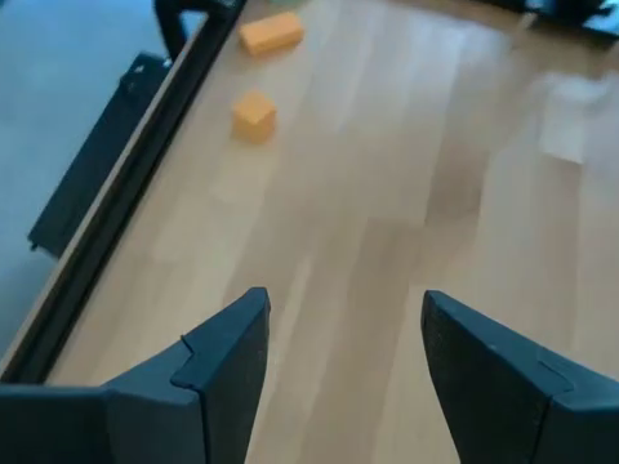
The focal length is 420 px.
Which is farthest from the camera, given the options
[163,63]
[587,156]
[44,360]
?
[163,63]

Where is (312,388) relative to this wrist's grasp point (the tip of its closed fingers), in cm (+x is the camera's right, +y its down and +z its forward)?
(-0.8, 9.8, 20.3)

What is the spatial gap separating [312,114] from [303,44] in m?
0.098

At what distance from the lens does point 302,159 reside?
40.1cm

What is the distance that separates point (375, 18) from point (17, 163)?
4.092 feet

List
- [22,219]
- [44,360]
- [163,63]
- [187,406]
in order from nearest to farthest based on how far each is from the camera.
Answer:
[187,406]
[44,360]
[163,63]
[22,219]

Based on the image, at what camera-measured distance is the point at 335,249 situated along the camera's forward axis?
14.31 inches

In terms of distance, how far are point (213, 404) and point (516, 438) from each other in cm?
4.8

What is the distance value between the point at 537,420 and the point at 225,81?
43.3 cm

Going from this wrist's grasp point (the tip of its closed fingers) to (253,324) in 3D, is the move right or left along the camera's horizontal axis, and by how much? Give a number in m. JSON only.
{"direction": "left", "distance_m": 0.021}

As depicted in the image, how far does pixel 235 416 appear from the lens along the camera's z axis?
0.242ft

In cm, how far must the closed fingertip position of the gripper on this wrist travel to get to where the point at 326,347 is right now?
22.9

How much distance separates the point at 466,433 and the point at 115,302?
31.0 cm

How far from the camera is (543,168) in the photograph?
0.417m

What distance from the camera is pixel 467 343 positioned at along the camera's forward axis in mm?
79

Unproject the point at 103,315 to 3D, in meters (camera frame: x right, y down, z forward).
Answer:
(-0.161, 0.065, 0.325)

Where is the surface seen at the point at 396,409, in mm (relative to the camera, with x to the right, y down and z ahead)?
(65, 133, 309)

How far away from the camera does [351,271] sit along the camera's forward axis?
1.167ft

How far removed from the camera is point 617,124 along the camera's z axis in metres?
0.448

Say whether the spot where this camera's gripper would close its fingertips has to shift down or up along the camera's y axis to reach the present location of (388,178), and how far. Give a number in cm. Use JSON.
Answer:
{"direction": "up", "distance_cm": 7.1}

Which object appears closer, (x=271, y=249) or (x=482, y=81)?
(x=271, y=249)

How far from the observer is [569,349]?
337mm

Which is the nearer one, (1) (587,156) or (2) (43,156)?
(1) (587,156)

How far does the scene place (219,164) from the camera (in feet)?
1.286

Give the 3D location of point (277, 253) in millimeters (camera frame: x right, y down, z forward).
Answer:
(-27, 18, 358)

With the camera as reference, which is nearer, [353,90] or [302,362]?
[302,362]

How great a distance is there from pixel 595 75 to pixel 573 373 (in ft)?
1.779
